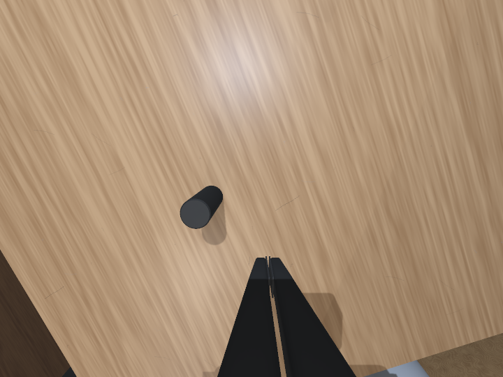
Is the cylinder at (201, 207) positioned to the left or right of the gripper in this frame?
Left
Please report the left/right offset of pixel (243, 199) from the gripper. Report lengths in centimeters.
Left by 1.6cm
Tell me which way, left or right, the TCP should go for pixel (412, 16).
Right
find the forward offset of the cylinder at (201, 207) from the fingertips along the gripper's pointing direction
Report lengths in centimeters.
4.6cm
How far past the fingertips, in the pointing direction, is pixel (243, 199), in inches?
4.4in
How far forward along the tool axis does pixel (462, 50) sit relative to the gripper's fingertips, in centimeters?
11.0cm
